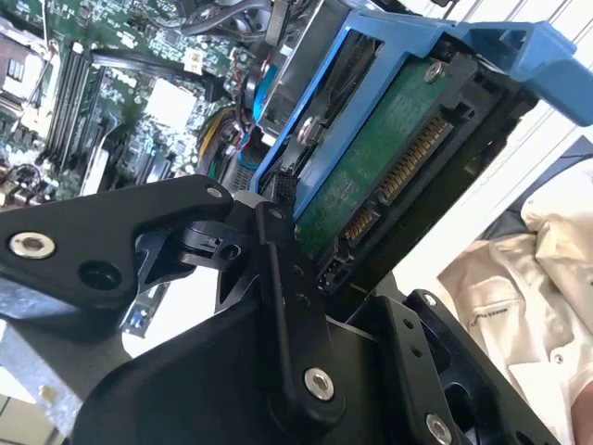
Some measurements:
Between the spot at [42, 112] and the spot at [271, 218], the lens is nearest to the spot at [271, 218].
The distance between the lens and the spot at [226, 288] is 0.108m.
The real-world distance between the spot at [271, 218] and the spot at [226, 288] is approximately 0.025m.
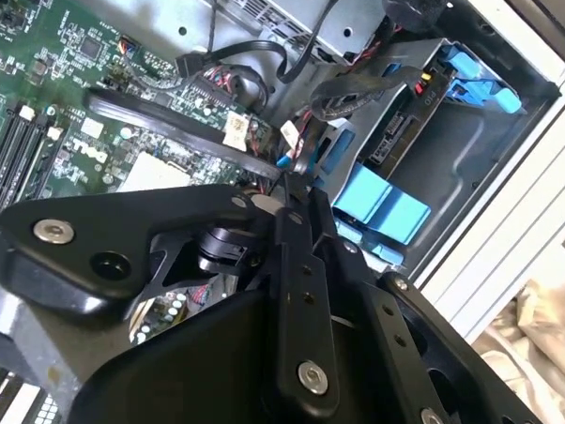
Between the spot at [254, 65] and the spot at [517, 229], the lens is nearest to the spot at [254, 65].
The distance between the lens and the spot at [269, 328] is 0.076m.
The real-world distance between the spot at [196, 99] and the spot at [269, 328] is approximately 0.255m.
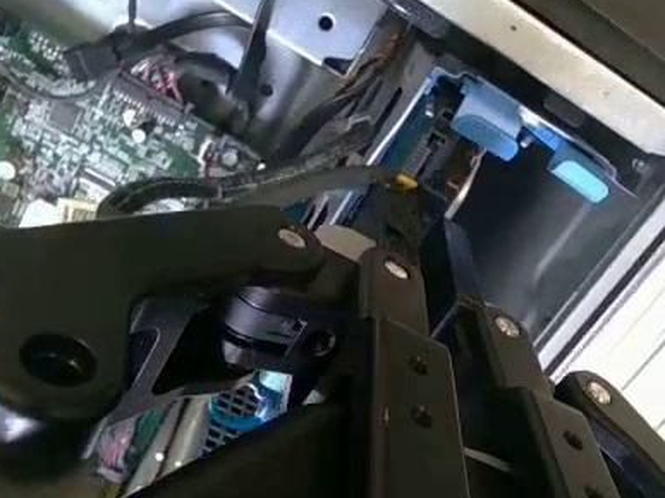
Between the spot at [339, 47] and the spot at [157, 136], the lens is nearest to the spot at [339, 47].
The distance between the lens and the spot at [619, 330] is 0.377m.
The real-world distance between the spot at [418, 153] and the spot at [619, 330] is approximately 0.257m.
